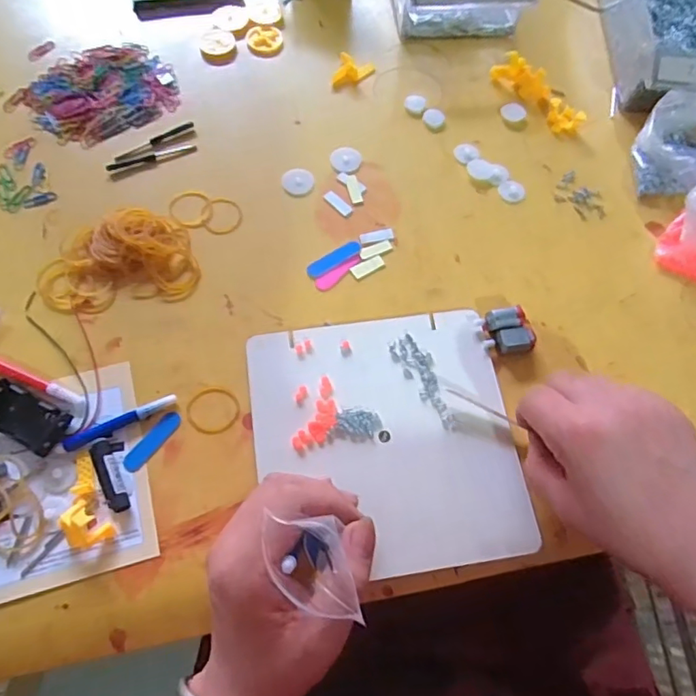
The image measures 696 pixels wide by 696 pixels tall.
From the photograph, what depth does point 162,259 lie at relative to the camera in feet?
1.405

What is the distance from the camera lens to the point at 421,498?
369 millimetres

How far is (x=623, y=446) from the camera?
11.17 inches

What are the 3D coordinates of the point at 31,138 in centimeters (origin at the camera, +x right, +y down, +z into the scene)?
(-27.8, -18.4, 47.7)

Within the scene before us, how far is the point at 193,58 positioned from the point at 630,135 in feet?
1.376

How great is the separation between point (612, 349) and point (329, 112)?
324mm

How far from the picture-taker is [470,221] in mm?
461

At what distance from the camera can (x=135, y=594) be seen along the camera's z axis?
33.6cm

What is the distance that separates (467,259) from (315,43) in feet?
0.941

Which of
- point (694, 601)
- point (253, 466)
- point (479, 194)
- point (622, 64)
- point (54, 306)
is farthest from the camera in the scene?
point (622, 64)

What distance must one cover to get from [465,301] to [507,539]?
17.9 centimetres

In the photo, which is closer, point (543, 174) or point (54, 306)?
point (54, 306)

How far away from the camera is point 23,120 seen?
0.486m

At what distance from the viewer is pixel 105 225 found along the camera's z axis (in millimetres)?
424

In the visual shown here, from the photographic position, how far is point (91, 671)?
0.989 metres

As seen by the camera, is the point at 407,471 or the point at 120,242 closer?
the point at 407,471

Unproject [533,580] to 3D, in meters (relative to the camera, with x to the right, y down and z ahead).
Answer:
(0.170, 0.213, 0.497)

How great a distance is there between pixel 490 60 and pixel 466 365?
0.334m

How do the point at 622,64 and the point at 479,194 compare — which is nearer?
the point at 479,194

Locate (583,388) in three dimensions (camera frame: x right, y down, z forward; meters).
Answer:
(0.142, 0.024, 0.326)

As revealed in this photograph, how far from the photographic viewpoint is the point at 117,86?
497mm

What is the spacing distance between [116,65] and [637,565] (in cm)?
57.7

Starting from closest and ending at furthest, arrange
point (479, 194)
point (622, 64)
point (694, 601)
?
1. point (694, 601)
2. point (479, 194)
3. point (622, 64)
